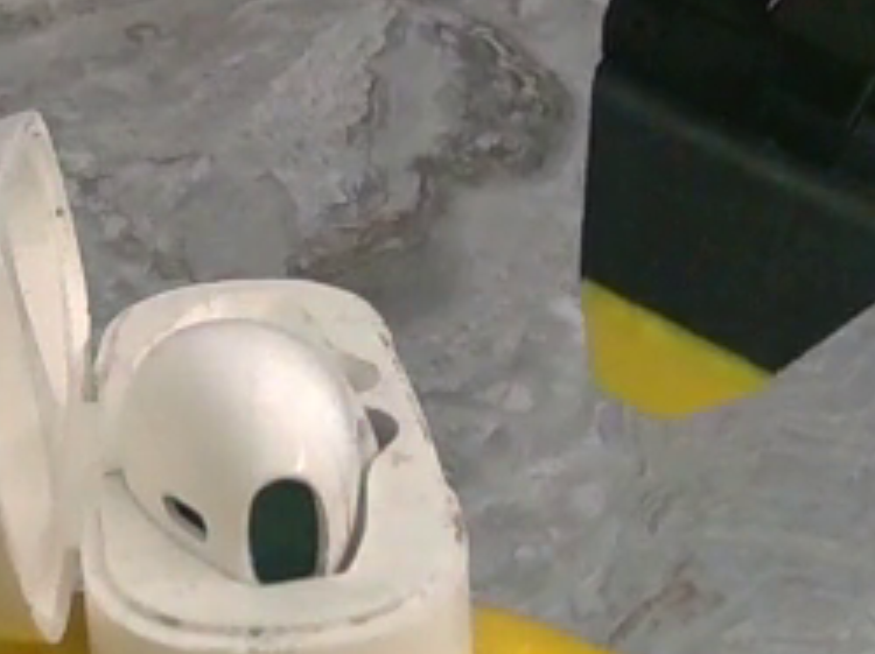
**Question:** If the photo were flipped vertically, which side would the earbud at (239, 435) be on, right or left?
**Answer:** left

**Question:** Relative to the earbud at (239, 435), is steering to the left a move toward or away from it?
**Answer:** toward

